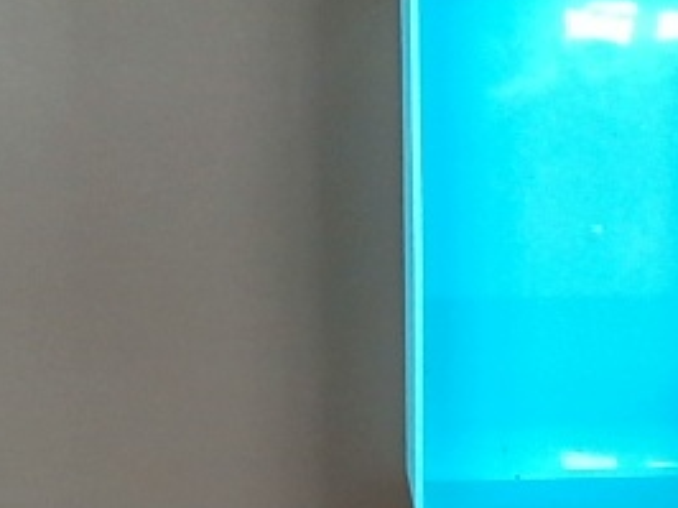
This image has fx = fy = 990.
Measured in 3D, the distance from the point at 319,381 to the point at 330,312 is 4.2 centimetres.
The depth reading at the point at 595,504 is 57.1 centimetres.
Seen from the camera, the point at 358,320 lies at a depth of 59.0 centimetres.
